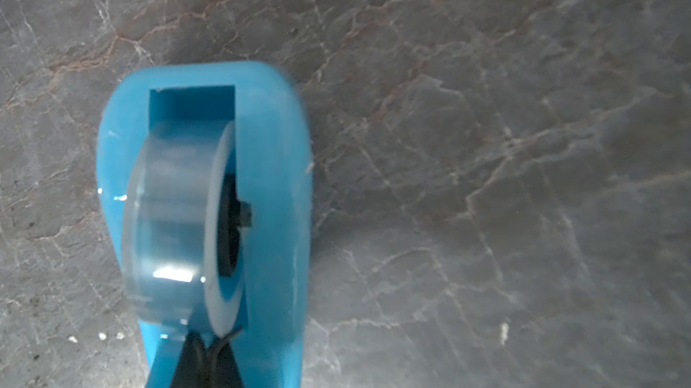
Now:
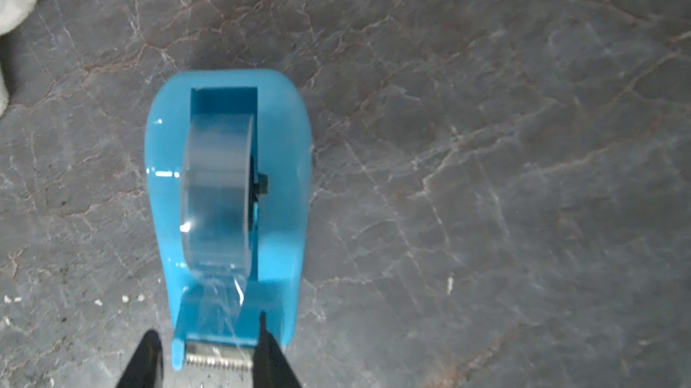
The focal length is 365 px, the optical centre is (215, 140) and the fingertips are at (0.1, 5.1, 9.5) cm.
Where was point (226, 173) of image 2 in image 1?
[188, 199]
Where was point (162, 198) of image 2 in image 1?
[118, 228]
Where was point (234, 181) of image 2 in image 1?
[196, 211]
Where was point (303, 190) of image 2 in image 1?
[299, 216]
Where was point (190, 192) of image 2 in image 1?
[143, 226]
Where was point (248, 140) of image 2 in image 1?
[219, 155]
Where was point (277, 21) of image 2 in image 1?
[273, 1]
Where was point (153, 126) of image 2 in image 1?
[105, 139]
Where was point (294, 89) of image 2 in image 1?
[286, 87]
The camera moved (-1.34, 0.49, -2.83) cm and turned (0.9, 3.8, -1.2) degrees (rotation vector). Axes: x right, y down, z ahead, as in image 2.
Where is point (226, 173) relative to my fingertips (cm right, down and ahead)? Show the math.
Same point in image 1: (188, 199)
Lens distortion: small
Corrected for the turn = (188, 199) rotated by (-0.9, -3.8, 1.2) degrees = (162, 205)
Parallax in x = 162 - 226 = -64 px
Pixels from centre = 162 - 215 = -53 px
Depth = (focal length * move right - pixels from centre * move ahead) / parallax = (365 * (-1.34) - (-53) * (-2.83)) / (-64) = (-489.1 - 149.99) / (-64) = -639.09 / (-64) = 10.0 cm
Right of the camera = (x - centre x) * depth / focal length = (226 - 215) * 10.0 / 365 = 0.3 cm
Down from the camera = (y - centre y) * depth / focal length = (173 - 140) * 10.0 / 365 = 0.9 cm
Offset = (right, down, depth) - fingertips = (0.3, 0.9, 10.0) - (0.1, 5.1, 9.5) = (0.2, -4.2, 0.5) cm
Between the fingers? no
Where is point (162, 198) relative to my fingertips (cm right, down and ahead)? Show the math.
Same point in image 1: (118, 228)
Lens distortion: small
Corrected for the turn = (118, 228) rotated by (-0.9, -3.8, 1.2) degrees = (89, 234)
Parallax in x = 89 - 162 = -73 px
Pixels from centre = 89 - 215 = -126 px
Depth = (focal length * move right - pixels from centre * move ahead) / parallax = (365 * (-1.34) - (-126) * (-2.83)) / (-73) = (-489.1 - 356.58) / (-73) = -845.68 / (-73) = 11.6 cm
Right of the camera = (x - centre x) * depth / focal length = (162 - 215) * 11.6 / 365 = -1.7 cm
Down from the camera = (y - centre y) * depth / focal length = (198 - 140) * 11.6 / 365 = 1.8 cm
Offset = (right, down, depth) - fingertips = (-1.7, 1.8, 11.6) - (0.1, 5.1, 9.5) = (-1.8, -3.3, 2.1) cm
Between the fingers? no
